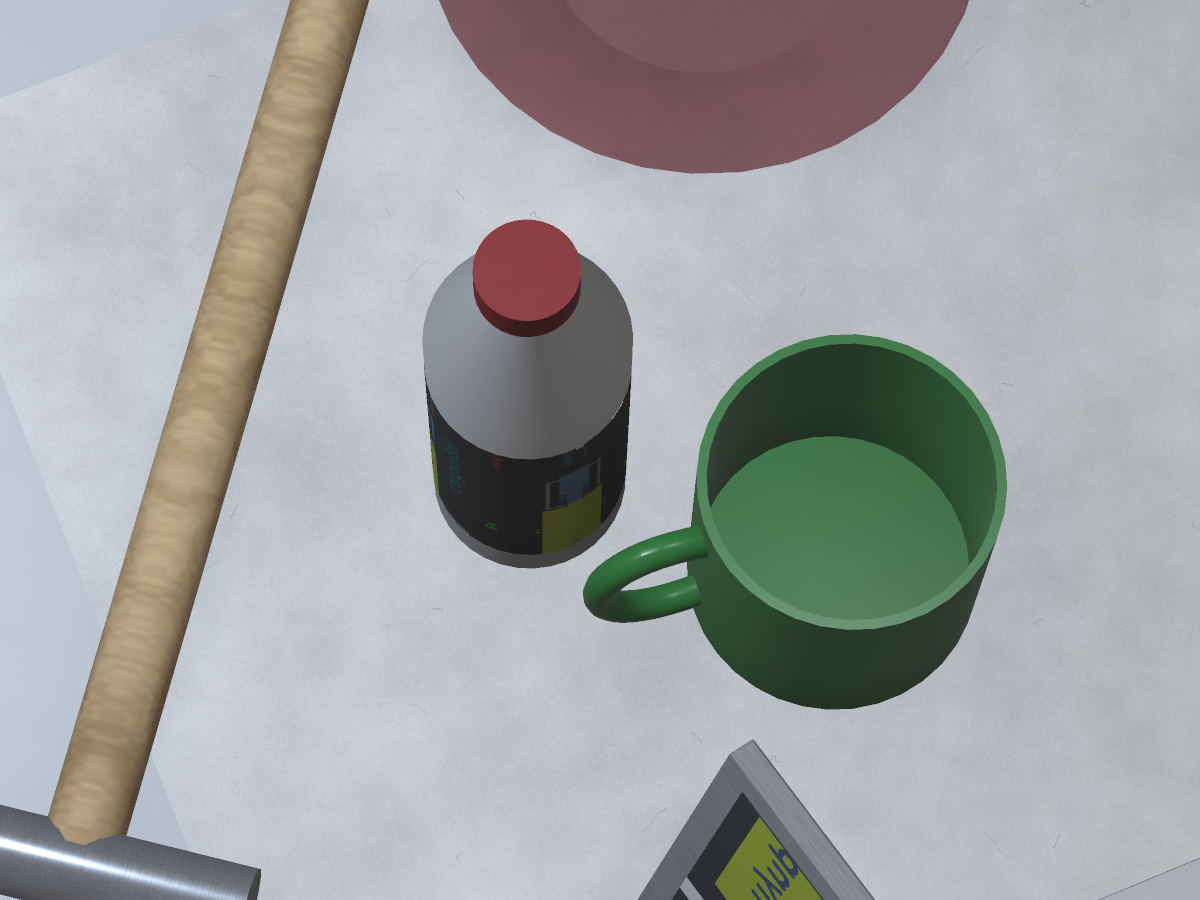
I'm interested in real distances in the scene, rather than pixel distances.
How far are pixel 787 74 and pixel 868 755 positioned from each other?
0.228 metres

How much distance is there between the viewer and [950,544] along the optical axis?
1322 mm

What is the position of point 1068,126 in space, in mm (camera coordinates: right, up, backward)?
(153, 106, -1372)

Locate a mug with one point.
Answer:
[830, 524]

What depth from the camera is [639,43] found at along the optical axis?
1.375m

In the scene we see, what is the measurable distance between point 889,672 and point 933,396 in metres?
0.085

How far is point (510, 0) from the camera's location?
1.372 m

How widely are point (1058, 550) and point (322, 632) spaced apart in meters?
0.234

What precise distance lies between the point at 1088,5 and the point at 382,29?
23.3 centimetres

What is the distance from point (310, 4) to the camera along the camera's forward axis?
1355 millimetres

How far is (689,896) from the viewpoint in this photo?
45.84 inches

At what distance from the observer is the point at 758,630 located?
1.254m

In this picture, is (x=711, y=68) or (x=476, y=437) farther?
(x=711, y=68)

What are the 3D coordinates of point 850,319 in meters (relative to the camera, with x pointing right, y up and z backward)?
(0.081, 0.042, -1.350)

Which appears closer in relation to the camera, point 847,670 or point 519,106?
point 847,670

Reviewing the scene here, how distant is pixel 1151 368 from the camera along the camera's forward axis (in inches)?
52.97

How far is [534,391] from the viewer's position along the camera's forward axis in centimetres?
118.6
